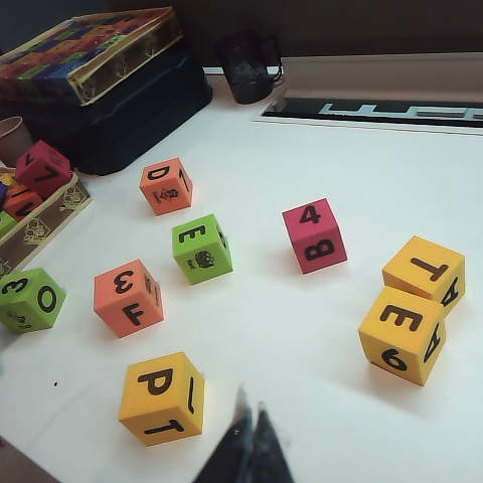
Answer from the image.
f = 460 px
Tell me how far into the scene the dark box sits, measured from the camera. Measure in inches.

28.7

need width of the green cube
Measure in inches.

3.0

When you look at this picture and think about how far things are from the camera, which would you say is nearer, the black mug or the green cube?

green cube

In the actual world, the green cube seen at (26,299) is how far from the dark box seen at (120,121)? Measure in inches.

13.5

